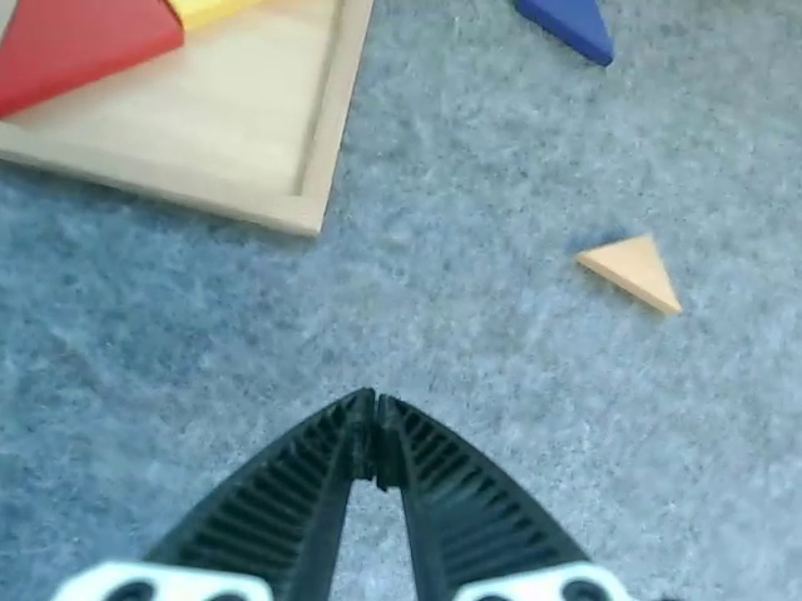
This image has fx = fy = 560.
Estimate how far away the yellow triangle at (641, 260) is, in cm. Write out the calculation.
Physical size: about 2.4 cm
Edges: (625, 289), (653, 241)
Size in the image = sqrt((653 - 625)^2 + (289 - 241)^2) = 56 px
Distance from the camera = focal length * physical size / size in the image = 560 * 2.4 / 56 = 24.0 cm
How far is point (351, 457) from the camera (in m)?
0.109
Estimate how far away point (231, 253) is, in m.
0.193
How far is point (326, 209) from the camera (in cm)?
20.3
